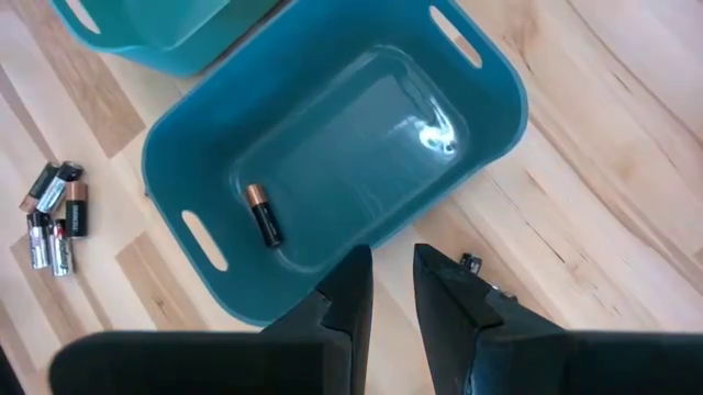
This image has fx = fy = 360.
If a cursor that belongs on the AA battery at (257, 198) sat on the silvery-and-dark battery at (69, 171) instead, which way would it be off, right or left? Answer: left
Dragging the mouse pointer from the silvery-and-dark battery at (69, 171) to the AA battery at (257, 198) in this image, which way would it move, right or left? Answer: right
